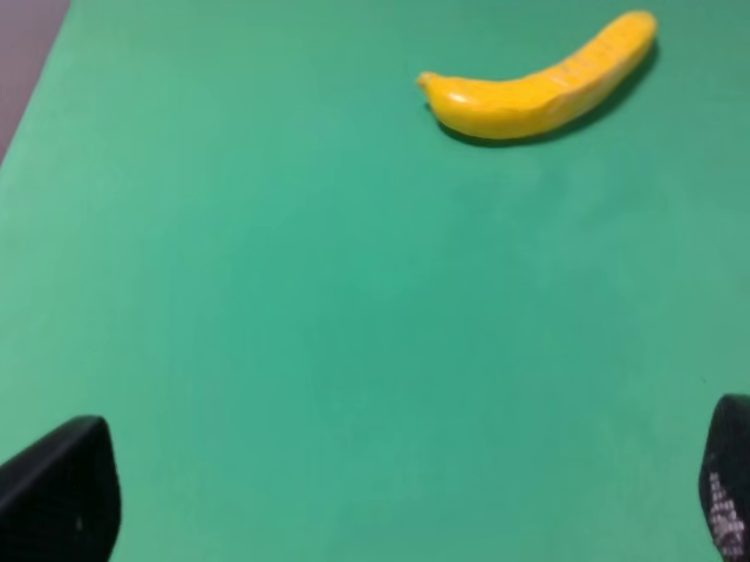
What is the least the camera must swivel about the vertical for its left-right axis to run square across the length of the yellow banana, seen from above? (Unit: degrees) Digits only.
67
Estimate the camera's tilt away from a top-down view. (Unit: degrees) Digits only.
32
